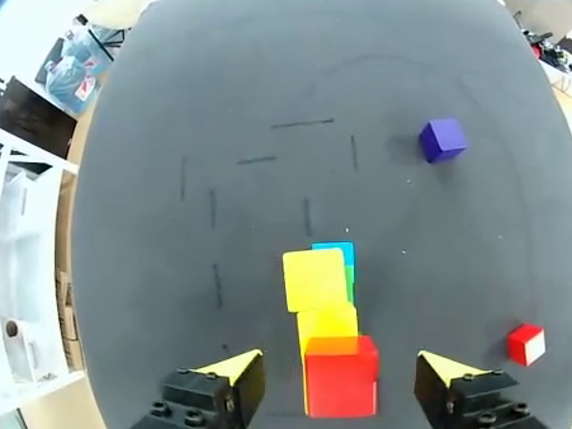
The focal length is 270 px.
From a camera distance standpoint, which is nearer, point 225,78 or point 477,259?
point 477,259

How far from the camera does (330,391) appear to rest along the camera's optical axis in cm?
8.6

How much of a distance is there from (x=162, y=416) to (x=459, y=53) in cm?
41.7

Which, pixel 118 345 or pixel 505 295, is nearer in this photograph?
pixel 505 295

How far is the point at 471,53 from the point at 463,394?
386 mm

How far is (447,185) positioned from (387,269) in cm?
9.9

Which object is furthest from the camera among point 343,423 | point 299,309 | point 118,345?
point 118,345

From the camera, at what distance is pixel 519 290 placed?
18.4 centimetres

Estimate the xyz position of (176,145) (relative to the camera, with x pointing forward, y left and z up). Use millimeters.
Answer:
(259, 116, 75)

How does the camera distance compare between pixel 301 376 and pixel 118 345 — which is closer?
pixel 301 376

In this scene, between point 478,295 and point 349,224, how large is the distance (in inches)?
5.55

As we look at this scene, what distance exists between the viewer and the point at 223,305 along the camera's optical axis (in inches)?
8.68

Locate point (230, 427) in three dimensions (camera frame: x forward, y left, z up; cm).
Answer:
(6.1, 2.1, -6.3)

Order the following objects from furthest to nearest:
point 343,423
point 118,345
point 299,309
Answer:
point 118,345
point 343,423
point 299,309

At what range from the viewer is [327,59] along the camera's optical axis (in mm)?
260

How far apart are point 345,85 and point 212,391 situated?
27.4 cm

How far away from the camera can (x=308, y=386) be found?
0.292ft

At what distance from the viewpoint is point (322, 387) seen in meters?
0.09

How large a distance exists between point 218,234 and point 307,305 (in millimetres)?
131

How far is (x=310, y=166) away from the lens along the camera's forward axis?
23.5 centimetres

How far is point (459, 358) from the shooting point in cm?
18.1

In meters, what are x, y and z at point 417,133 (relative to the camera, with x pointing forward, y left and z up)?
(0.229, -0.123, 0.083)

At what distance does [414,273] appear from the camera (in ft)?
0.67
